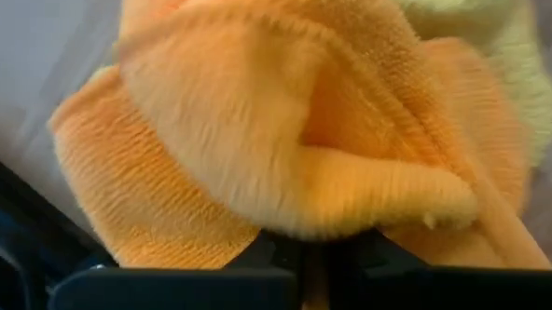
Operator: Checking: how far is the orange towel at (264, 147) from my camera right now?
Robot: It's roughly 7.7 centimetres from the lens.
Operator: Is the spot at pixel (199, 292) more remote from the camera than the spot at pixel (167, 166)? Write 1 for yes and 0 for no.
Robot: 0
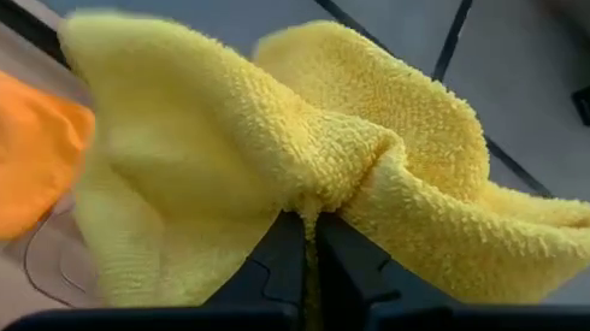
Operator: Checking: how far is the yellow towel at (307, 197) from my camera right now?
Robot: It's roughly 10.3 centimetres from the lens.
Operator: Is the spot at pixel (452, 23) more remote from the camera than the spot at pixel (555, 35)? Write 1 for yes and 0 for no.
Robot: 0
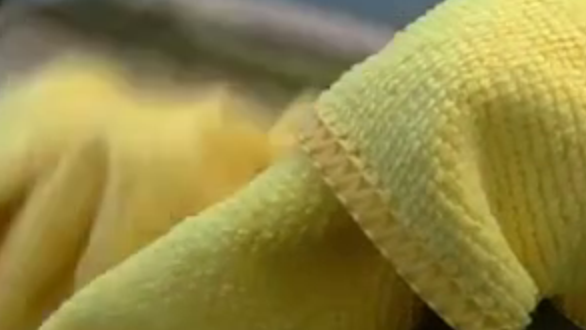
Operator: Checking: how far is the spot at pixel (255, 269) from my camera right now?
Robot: It's roughly 9.7 centimetres from the lens.
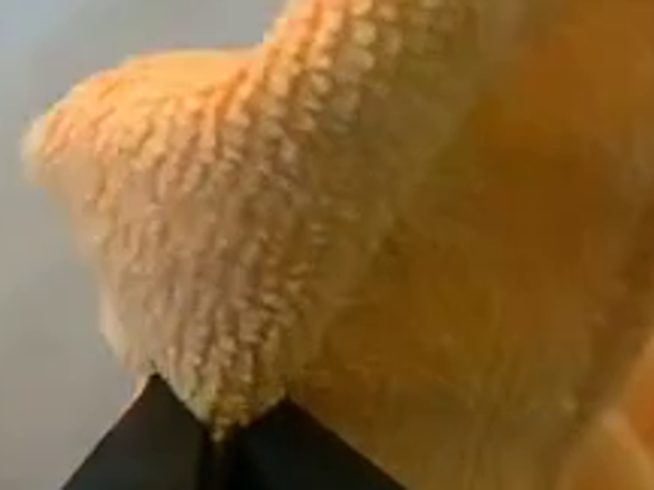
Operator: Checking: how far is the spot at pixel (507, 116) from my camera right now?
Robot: It's roughly 11.6 centimetres from the lens.
